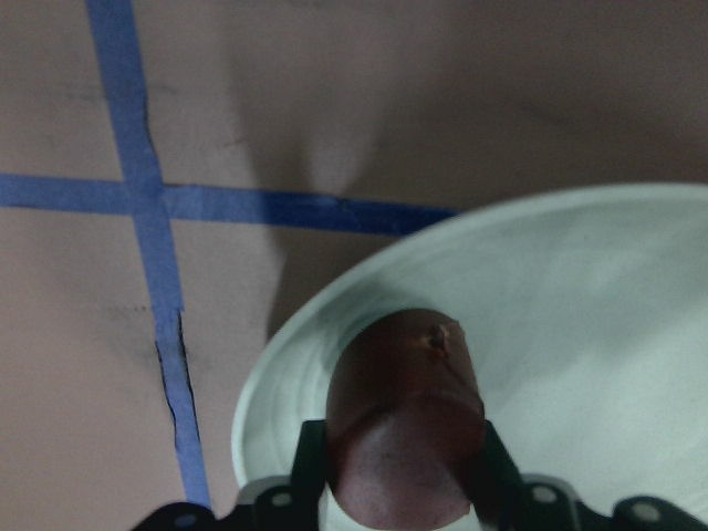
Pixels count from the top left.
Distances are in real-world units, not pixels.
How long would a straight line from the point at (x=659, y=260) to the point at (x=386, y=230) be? 2.8 inches
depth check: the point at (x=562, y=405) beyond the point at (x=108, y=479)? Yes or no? No
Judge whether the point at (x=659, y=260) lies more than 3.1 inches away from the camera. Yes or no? Yes
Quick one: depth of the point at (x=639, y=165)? 4.8 inches
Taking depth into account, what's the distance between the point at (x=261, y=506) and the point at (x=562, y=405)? 4.1 inches
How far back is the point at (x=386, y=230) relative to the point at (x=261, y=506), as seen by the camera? 1.0 inches
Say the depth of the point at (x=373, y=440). 4.6 inches
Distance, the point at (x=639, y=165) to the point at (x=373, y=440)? 3.6 inches
